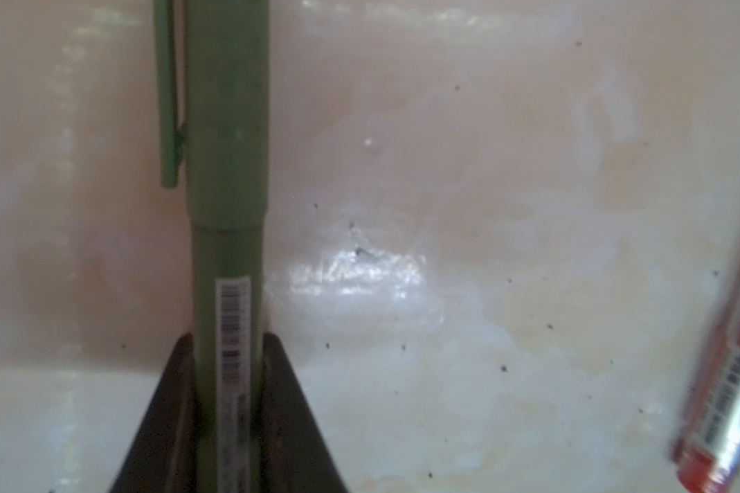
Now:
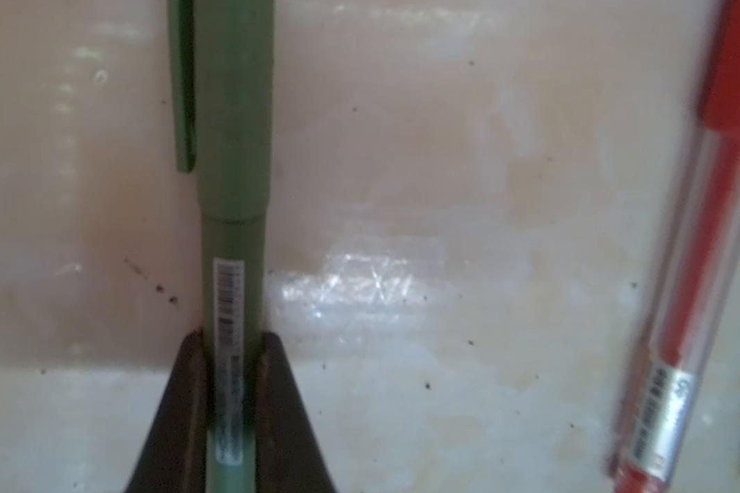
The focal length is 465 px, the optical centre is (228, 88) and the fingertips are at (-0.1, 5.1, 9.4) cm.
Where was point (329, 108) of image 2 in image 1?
[429, 86]
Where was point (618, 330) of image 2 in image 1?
[695, 318]
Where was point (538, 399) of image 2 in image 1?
[610, 383]
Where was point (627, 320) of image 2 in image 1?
[705, 308]
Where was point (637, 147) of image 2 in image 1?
[733, 134]
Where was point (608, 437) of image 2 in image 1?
[675, 423]
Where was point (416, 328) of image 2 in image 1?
[498, 310]
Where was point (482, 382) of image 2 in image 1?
[557, 366]
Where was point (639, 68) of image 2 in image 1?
out of view
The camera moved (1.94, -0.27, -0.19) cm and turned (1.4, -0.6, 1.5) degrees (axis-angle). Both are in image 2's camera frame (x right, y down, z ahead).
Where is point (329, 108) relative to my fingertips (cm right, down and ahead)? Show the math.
Same point in image 1: (429, 86)
Lens distortion: small
Without the rotation = (429, 86) rotated by (-1.4, 0.6, -1.5) degrees = (435, 92)
Shift in x = 435 - 329 = 106 px
Pixels from centre = 435 - 228 = 207 px
Depth = (focal length * move right - pixels from centre * move ahead) / shift = (465 * 1.94 - 207 * (-0.19)) / 106 = (902.1 - (-39.33)) / 106 = 941.43 / 106 = 8.9 cm
Right of the camera = (x - centre x) * depth / focal length = (329 - 228) * 8.9 / 465 = 1.9 cm
Down from the camera = (y - centre y) * depth / focal length = (108 - 88) * 8.9 / 465 = 0.4 cm
Offset = (right, down, depth) - fingertips = (1.9, 0.4, 8.9) - (-0.1, 5.1, 9.4) = (2.0, -4.7, -0.5) cm
Between the fingers? no
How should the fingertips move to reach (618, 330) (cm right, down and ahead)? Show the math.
Same point in image 1: (695, 318)
Lens distortion: small
Without the rotation = (695, 318) rotated by (-1.4, 0.6, -1.5) degrees = (717, 322)
Shift in x = 717 - 618 = 99 px
Pixels from centre = 717 - 228 = 489 px
Depth = (focal length * move right - pixels from centre * move ahead) / shift = (465 * 1.94 - 489 * (-0.19)) / 99 = (902.1 - (-92.91)) / 99 = 995.01 / 99 = 10.1 cm
Right of the camera: about 8.5 cm
Down from the camera: about 4.9 cm
Offset = (right, down, depth) - fingertips = (8.5, 4.9, 10.1) - (-0.1, 5.1, 9.4) = (8.6, -0.2, 0.7) cm
Between the fingers? no
